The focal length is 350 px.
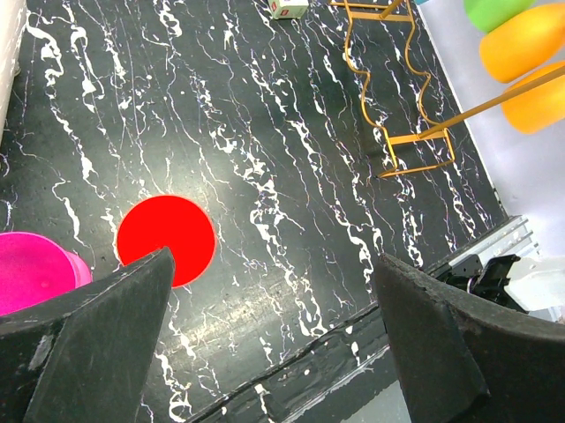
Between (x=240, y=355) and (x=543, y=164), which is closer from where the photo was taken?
(x=240, y=355)

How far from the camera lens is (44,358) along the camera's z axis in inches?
2.68

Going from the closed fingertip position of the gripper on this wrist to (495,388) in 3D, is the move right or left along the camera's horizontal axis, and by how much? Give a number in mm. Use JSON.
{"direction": "right", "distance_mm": 45}

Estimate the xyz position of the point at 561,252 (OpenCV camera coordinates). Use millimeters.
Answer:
(604, 82, 723)

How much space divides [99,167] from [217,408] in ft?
1.139

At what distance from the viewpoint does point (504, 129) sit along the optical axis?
0.712m

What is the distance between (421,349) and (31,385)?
96mm

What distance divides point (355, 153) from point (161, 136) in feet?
1.054

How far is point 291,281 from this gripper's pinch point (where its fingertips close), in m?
0.378

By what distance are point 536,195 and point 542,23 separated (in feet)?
1.302

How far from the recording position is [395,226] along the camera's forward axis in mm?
612

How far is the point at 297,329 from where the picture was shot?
0.509 m

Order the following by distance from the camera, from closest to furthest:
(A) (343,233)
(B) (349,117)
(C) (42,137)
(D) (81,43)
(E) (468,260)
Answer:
1. (C) (42,137)
2. (D) (81,43)
3. (A) (343,233)
4. (B) (349,117)
5. (E) (468,260)

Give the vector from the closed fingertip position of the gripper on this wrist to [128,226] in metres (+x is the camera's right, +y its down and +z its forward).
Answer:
(-0.125, -0.008, 0.147)

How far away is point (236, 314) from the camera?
47.7 cm

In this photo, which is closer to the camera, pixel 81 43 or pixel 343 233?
pixel 81 43

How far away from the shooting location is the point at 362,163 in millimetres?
606

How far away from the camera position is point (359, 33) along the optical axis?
65.4 cm

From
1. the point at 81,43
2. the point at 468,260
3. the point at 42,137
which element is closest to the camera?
the point at 42,137

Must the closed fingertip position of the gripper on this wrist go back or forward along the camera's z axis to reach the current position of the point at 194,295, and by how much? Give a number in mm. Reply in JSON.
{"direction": "forward", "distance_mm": 310}

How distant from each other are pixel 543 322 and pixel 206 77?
523mm

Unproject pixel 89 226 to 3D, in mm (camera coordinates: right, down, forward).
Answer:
(-230, 16, 423)

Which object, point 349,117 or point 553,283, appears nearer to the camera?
point 553,283

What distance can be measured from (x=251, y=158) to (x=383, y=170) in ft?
0.823

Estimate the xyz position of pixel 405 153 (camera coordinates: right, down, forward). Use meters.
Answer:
(0.244, -0.114, 0.651)

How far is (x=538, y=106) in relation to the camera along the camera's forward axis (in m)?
0.469

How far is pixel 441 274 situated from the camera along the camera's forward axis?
0.635m
